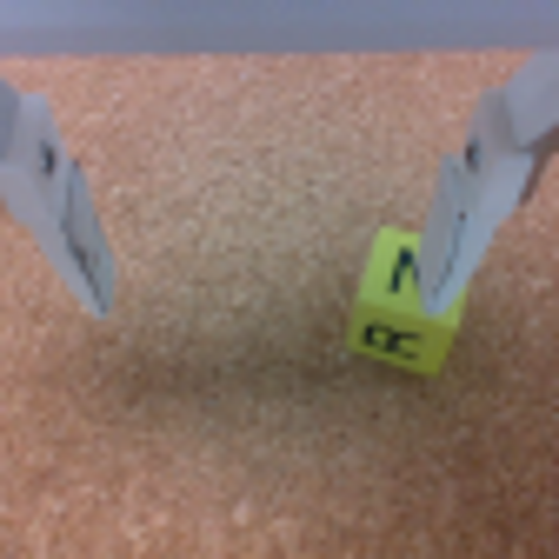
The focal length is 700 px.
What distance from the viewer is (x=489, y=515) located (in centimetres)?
22.6

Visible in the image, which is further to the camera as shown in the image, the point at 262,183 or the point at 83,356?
the point at 262,183

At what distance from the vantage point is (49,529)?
0.728 ft

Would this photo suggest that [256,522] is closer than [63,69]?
Yes

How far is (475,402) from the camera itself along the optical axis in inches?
9.81

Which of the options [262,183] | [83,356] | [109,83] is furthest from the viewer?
[109,83]

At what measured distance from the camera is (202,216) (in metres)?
0.296

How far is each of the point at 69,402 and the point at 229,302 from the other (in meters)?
0.068

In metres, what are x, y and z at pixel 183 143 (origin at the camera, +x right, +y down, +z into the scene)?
(-0.047, -0.063, 0.321)

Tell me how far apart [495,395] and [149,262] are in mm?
142

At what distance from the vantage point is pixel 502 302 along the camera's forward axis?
275mm

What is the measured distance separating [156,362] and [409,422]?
93mm

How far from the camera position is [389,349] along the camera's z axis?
25.0 centimetres

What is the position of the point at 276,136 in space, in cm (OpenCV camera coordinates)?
(-0.5, -6.7, 32.6)

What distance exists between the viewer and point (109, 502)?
22.6 centimetres

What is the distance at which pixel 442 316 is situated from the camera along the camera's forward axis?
8.97 inches

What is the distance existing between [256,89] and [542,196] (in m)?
0.143

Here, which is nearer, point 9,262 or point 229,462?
point 229,462

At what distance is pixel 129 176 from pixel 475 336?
6.35 inches

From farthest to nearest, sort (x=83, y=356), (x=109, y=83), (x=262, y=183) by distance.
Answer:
(x=109, y=83)
(x=262, y=183)
(x=83, y=356)

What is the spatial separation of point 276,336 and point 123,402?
0.060m

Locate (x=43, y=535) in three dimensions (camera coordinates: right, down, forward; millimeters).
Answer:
(-76, 80, 221)

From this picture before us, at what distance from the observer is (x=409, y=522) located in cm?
22.4
